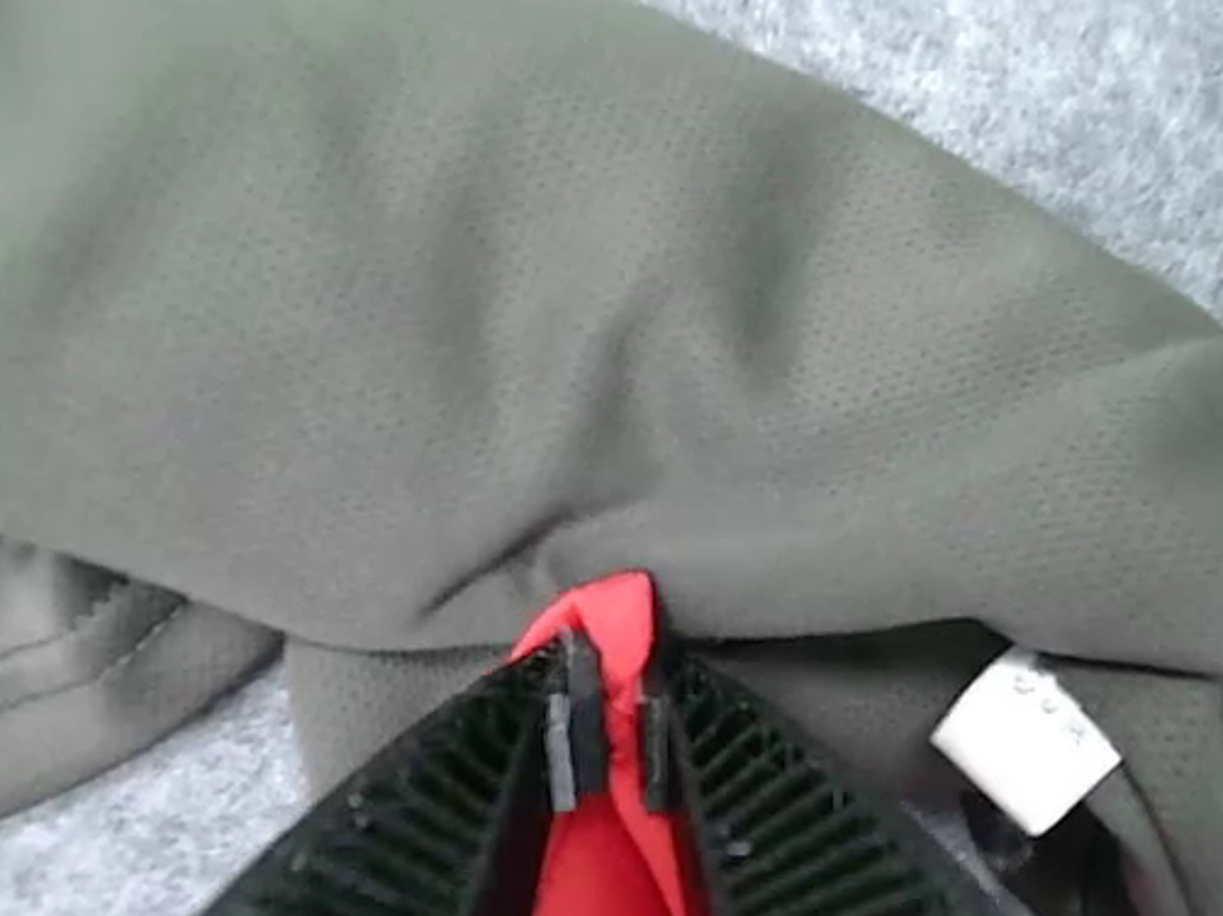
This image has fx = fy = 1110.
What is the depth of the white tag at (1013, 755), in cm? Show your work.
Actual size ≈ 1.6 cm
Opposite edges: (980, 789), (1071, 698)
Size in pixels = √((1071 - 980)² + (789 - 698)²) = 129 px
Distance = focal length · actual size / size in pixels = 1110 · 1.6 / 129 = 13.8 cm
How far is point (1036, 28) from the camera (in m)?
0.147
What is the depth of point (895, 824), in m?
0.096
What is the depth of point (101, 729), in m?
0.147
